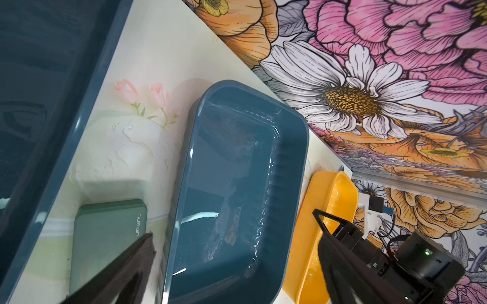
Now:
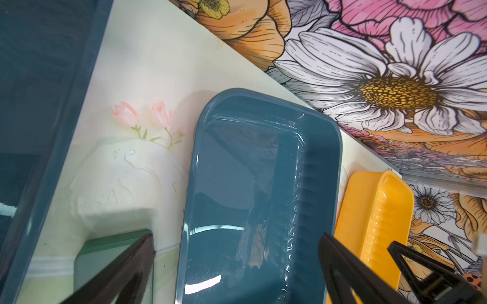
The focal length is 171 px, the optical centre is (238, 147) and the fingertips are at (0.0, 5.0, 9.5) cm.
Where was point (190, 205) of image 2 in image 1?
[184, 184]
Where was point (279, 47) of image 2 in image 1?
[266, 50]
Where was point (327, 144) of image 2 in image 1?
[297, 139]
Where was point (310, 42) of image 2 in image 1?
[291, 50]
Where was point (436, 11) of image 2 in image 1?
[377, 44]
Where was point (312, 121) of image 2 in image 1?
[287, 117]
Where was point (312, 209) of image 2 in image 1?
[281, 192]
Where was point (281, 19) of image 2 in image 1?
[270, 28]
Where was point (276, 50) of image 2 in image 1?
[263, 52]
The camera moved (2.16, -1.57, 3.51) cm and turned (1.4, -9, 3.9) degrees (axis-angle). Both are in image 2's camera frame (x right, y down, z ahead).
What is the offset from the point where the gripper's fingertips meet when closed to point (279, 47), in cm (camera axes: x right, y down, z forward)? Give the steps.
Match in image 1: (266, 50)
Lens distortion: small
With the camera's turn undone = (266, 50) rotated by (-1.4, 9, -3.9) degrees = (287, 49)
Shift in x = 287 - 279 = 8 px, too small to triangulate
Estimated depth ~ 23.6 cm
Right of the camera ~ 5.8 cm
Down from the camera ~ -12.9 cm
From the fingertips = (right, down, depth) - fingertips = (5.8, -12.9, 23.6) - (0.0, 5.0, 9.5) = (5.8, -17.9, 14.1) cm
Between the fingers? no
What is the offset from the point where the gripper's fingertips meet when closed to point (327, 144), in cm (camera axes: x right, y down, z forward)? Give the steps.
Match in image 1: (297, 139)
Lens distortion: small
With the camera's turn undone = (297, 139) rotated by (-1.4, 9, -3.9) degrees = (328, 138)
Shift in y = 138 - 144 = -6 px, too small to triangulate
Estimated depth ~ 29.5 cm
Right of the camera = (x - centre x) * depth / focal length = (327 - 238) * 29.5 / 171 = 15.4 cm
Down from the camera = (y - centre y) * depth / focal length = (144 - 147) * 29.5 / 171 = -0.5 cm
From the fingertips = (right, down, depth) - fingertips = (15.4, -0.5, 29.5) - (0.0, 5.0, 9.5) = (15.4, -5.5, 20.0) cm
Between the fingers? no
